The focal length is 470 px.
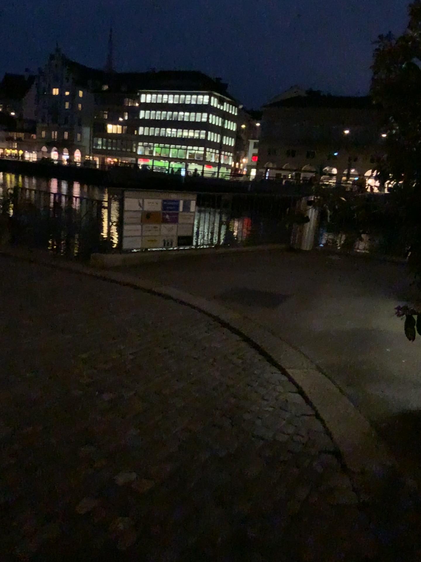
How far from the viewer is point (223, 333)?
4484 millimetres

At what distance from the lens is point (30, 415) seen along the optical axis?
2.57m

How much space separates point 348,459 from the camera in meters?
2.44

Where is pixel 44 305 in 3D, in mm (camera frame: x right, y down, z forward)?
(-1741, 318, 4887)

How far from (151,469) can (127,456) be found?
0.16 metres

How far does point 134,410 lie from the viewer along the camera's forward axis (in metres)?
2.77

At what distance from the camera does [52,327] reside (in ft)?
13.7

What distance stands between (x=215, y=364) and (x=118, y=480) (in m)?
1.66

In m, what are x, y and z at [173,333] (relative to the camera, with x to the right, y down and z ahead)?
(-0.34, 0.55, 4.35)

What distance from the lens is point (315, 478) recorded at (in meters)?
2.25

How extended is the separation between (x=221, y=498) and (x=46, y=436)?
96 centimetres

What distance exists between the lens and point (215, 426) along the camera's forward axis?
2.68 metres

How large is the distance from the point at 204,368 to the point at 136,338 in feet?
2.75

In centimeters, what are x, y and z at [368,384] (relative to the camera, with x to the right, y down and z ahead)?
(118, 81, 345)

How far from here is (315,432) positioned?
8.86 ft

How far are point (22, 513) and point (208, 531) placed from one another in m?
0.73

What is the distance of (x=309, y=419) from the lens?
9.38 ft
